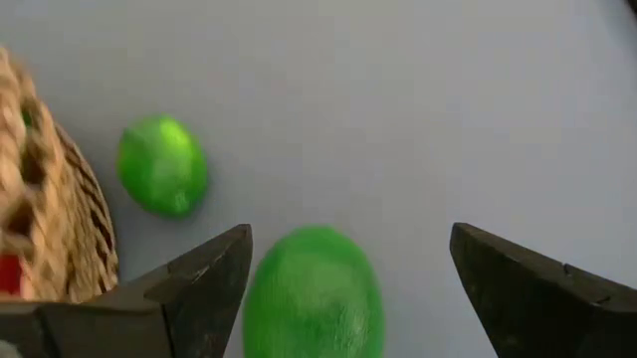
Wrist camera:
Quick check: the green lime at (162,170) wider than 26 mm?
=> Yes.
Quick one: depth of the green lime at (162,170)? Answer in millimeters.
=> 182
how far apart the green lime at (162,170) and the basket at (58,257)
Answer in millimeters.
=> 63
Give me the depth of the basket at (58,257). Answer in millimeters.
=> 144
